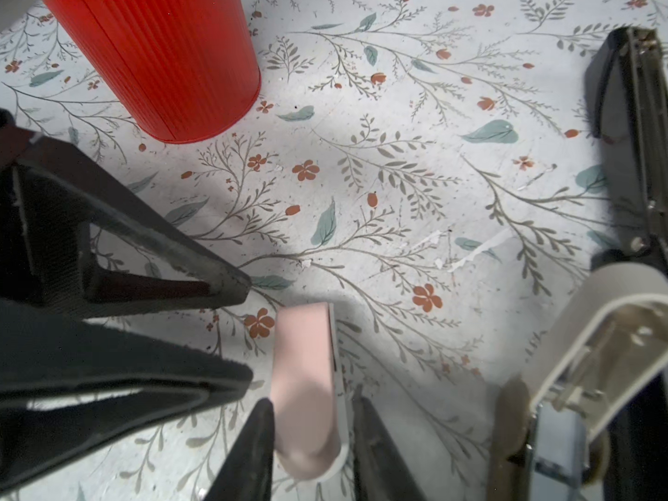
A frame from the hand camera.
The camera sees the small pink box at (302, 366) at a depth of 11.5 cm.
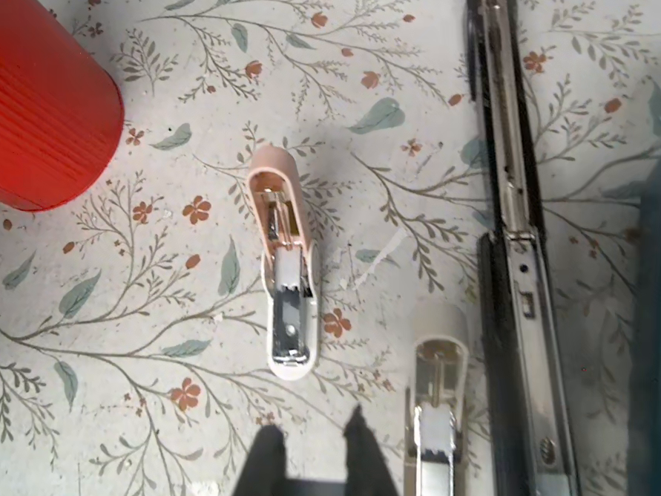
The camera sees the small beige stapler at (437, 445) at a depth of 23.3 cm.
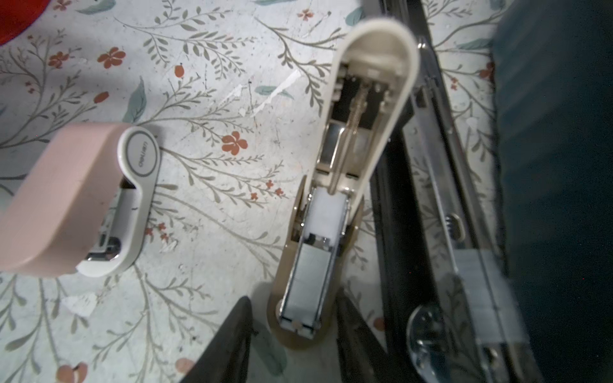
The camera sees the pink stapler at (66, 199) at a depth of 7.6 cm.
